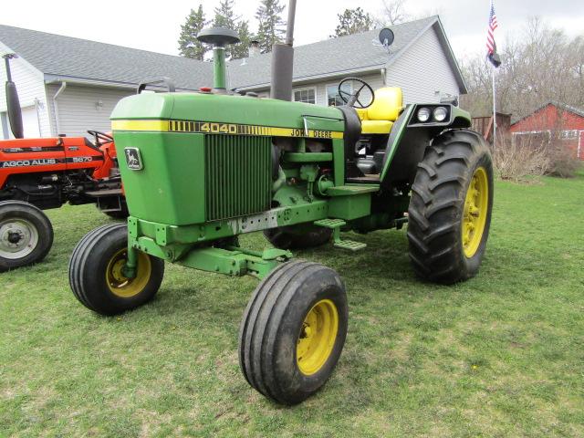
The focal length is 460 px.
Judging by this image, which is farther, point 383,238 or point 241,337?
point 383,238

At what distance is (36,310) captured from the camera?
3533 mm

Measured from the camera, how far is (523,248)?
4.99 metres

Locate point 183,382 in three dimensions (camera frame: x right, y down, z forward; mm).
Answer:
(-577, 875, 2455)

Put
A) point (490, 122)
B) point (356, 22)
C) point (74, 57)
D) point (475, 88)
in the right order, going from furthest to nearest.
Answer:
point (356, 22) → point (475, 88) → point (490, 122) → point (74, 57)

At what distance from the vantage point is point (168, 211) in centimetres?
251

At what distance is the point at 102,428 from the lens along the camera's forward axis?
2098 millimetres

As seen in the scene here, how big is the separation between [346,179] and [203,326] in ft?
5.50

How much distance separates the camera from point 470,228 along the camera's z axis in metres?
4.20

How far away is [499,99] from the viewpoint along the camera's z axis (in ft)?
88.2

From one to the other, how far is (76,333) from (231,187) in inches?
58.4

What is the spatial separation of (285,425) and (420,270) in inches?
78.4

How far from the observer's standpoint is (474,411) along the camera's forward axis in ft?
7.12

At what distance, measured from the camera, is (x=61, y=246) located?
5.53m

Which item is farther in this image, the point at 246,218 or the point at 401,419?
the point at 246,218

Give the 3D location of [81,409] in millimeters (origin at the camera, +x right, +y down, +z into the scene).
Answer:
(-1028, 930, 2248)

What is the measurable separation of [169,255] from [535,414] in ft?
6.79

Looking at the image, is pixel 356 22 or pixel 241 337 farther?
pixel 356 22

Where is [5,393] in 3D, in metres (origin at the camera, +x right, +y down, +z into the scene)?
(-1.50, 0.91, 2.40)

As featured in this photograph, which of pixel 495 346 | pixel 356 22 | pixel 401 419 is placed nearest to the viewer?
pixel 401 419

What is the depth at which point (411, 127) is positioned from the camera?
12.0ft

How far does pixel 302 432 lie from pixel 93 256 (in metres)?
1.88

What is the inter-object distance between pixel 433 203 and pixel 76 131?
11.9 metres
